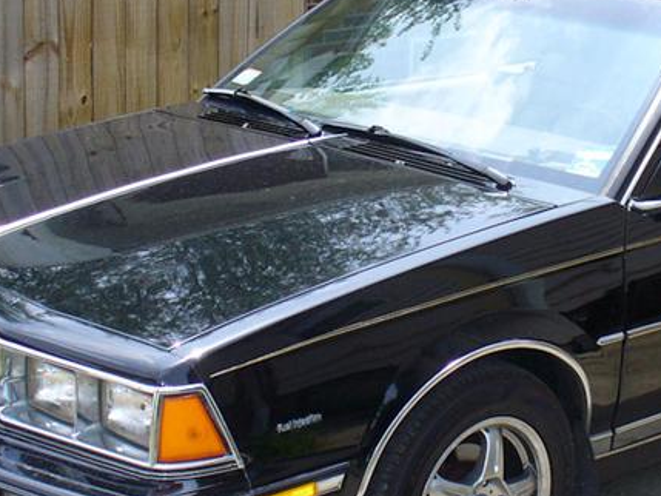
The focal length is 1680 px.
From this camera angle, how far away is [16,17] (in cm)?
648

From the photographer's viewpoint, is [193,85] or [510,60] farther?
[193,85]

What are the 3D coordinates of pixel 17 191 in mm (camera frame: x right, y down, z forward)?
(-850, -154, 4646)

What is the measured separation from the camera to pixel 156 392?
11.7 ft

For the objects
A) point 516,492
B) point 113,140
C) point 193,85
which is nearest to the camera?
point 516,492

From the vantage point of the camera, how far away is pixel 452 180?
456 cm

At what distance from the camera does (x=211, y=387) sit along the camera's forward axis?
3597mm

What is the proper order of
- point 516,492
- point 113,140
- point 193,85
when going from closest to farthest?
point 516,492 → point 113,140 → point 193,85

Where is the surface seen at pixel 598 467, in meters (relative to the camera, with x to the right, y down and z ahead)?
(0.73, 0.60, 4.54)

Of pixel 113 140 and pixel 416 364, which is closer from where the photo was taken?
pixel 416 364

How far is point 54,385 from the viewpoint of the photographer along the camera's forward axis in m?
3.78

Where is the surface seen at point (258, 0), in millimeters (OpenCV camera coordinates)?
(-309, -1058, 7207)

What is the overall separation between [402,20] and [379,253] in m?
1.44

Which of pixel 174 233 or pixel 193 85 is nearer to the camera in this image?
pixel 174 233

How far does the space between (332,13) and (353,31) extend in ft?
0.78

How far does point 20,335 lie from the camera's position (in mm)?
3810

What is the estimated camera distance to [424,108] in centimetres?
496

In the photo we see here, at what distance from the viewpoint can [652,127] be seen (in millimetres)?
4584

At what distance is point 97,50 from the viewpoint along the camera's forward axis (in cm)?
672

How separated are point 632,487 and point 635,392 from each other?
2.47 feet

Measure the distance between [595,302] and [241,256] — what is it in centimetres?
96

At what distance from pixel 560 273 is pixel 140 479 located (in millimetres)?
1256

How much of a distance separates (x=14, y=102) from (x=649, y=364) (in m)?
2.99
